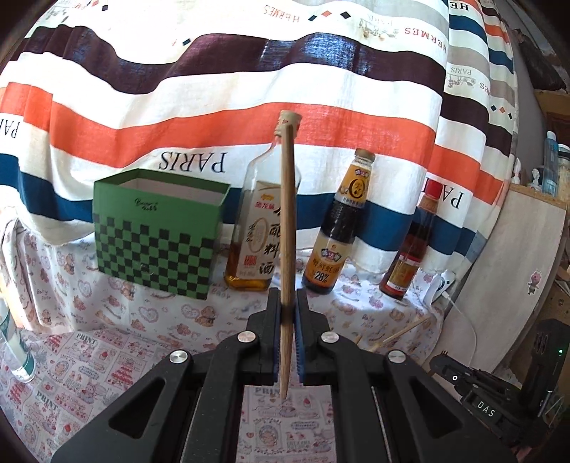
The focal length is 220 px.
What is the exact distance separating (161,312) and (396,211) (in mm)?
387

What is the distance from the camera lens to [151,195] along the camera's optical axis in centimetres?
20.5

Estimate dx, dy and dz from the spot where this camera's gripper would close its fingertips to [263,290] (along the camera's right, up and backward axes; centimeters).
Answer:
(-3.1, -4.5, -19.8)

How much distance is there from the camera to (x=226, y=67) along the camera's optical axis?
22.7 cm

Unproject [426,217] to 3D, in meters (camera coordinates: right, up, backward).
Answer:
(0.281, 0.041, -0.365)

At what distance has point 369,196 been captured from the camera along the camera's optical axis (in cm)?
32.3

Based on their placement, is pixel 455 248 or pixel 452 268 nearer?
pixel 455 248

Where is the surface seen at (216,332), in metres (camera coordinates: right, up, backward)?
(-0.107, -0.150, -0.311)

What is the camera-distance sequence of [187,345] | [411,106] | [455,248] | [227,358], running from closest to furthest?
[227,358], [411,106], [187,345], [455,248]

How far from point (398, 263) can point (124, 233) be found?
466 mm

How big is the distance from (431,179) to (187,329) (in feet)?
1.68

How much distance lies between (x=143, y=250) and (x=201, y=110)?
210 millimetres

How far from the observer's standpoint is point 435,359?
0.17 m

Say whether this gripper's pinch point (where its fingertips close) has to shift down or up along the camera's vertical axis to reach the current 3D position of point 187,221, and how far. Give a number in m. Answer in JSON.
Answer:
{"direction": "up", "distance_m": 0.053}

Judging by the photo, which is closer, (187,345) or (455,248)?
(187,345)

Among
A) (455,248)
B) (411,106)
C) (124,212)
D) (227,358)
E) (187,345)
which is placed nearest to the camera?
(227,358)

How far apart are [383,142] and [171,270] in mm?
350

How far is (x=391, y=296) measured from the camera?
1.338ft

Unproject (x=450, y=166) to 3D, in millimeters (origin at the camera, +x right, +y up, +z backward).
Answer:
(332, 142, -326)

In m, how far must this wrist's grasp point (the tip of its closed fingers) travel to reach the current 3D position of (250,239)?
0.16

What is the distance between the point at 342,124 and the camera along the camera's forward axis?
0.962 feet

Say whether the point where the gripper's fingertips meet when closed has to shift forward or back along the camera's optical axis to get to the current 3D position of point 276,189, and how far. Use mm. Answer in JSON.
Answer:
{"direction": "forward", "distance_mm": 135}

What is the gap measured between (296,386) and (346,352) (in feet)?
1.10

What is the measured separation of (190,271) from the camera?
249 mm

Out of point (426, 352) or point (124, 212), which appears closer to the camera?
point (124, 212)

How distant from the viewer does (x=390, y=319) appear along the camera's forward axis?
0.37m

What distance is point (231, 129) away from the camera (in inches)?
11.83
